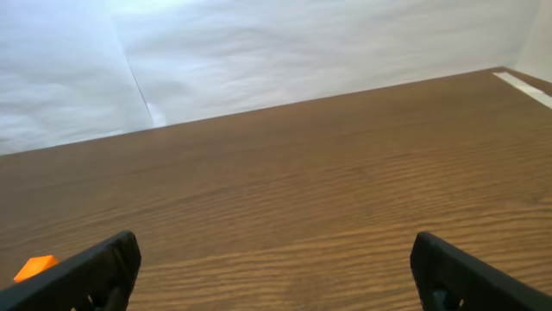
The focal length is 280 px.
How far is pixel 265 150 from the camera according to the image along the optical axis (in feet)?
1.60

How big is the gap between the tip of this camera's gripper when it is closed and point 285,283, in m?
0.20

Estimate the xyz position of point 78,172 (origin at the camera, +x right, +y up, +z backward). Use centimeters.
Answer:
(-36.8, -2.6, -52.4)

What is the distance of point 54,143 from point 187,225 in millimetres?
494

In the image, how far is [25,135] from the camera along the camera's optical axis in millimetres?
624

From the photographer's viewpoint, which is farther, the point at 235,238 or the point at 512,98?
the point at 512,98

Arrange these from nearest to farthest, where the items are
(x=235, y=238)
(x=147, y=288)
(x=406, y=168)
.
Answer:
(x=147, y=288)
(x=235, y=238)
(x=406, y=168)

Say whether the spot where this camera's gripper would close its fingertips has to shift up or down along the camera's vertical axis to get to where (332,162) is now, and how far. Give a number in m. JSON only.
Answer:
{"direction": "up", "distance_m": 0.024}

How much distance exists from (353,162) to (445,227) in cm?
15.4

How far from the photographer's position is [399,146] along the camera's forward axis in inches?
17.41

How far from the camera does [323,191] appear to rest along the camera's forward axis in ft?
1.25

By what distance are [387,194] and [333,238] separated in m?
0.10

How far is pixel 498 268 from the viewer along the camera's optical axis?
258mm

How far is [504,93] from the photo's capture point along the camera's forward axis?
0.53 meters

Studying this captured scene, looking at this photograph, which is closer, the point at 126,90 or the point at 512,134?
the point at 512,134

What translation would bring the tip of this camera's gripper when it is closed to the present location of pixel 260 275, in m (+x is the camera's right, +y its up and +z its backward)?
(-0.015, -0.089, -0.189)

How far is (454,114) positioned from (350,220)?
0.32 m

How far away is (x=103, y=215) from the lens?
40.6cm

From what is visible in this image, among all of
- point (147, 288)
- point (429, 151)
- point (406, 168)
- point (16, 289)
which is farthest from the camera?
point (429, 151)

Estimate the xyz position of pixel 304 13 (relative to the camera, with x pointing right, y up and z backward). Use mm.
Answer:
(57, 277, -538)

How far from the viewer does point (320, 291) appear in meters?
0.27

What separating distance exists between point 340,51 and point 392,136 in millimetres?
227

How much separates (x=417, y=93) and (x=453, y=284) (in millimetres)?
597

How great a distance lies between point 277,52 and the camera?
0.57m

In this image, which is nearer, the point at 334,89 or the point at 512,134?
the point at 512,134

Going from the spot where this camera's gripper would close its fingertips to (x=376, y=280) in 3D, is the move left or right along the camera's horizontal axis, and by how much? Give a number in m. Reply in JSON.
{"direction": "right", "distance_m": 0.096}

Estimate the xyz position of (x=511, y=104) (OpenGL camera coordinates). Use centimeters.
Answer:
(42.0, 9.5, -49.6)
